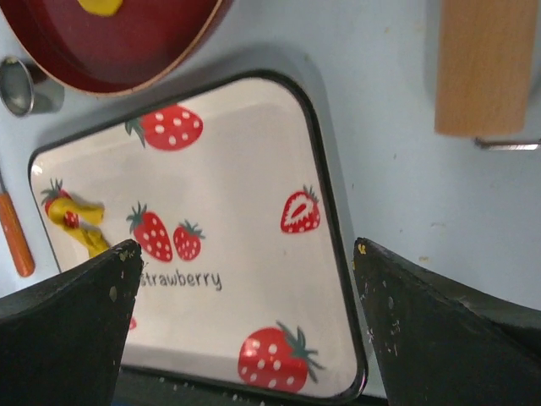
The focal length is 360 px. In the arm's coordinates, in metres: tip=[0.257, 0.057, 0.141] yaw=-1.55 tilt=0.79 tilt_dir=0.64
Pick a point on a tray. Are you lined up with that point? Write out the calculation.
Tray: at (245, 299)
Where the gripper would land if lowered vertically: (338, 187)
Offset right in the image: about -0.077 m
Offset up in the image: about -0.111 m
Image right, in the arm's axes = (cos(yaw), sin(yaw)) = (cos(-1.55), sin(-1.55)) = (0.021, -1.000)
Image up, in the arm's axes = (-sin(yaw), cos(yaw)) = (1.000, 0.021)
Move = offset right * image right + offset up * image up = -0.077 * (0.021, -1.000) + (-0.111) * (1.000, 0.021) = (-0.113, 0.075) m
New position = tip + move = (0.257, 0.057) + (-0.113, 0.075) = (0.144, 0.132) m
Length of the move = sqrt((-0.113)^2 + 0.075^2) = 0.136 m
Lined up (within 0.02 m)? 0.136 >= 0.02, so no
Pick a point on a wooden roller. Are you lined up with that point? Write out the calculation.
Wooden roller: at (487, 38)
Where the gripper would land if lowered vertically: (338, 187)
Offset right in the image: about 0.075 m
Offset up in the image: about 0.084 m
Image right, in the arm's axes = (cos(yaw), sin(yaw)) = (cos(-1.55), sin(-1.55)) = (0.021, -1.000)
Image up, in the arm's axes = (-sin(yaw), cos(yaw)) = (1.000, 0.021)
Move = offset right * image right + offset up * image up = 0.075 * (0.021, -1.000) + 0.084 * (1.000, 0.021) = (0.086, -0.073) m
New position = tip + move = (0.257, 0.057) + (0.086, -0.073) = (0.343, -0.016) m
Length of the move = sqrt(0.086^2 + (-0.073)^2) = 0.113 m
Lined up (within 0.02 m)? 0.113 >= 0.02, so no
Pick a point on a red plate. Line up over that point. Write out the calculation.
Red plate: at (106, 55)
Where the gripper would land if lowered vertically: (338, 187)
Offset right in the image: about -0.217 m
Offset up in the image: about 0.100 m
Image right, in the arm's axes = (cos(yaw), sin(yaw)) = (cos(-1.55), sin(-1.55)) = (0.021, -1.000)
Image up, in the arm's axes = (-sin(yaw), cos(yaw)) = (1.000, 0.021)
Move = offset right * image right + offset up * image up = -0.217 * (0.021, -1.000) + 0.100 * (1.000, 0.021) = (0.095, 0.219) m
New position = tip + move = (0.257, 0.057) + (0.095, 0.219) = (0.352, 0.276) m
Length of the move = sqrt(0.095^2 + 0.219^2) = 0.239 m
Lined up before moving (within 0.02 m)? 0.239 >= 0.02, so no
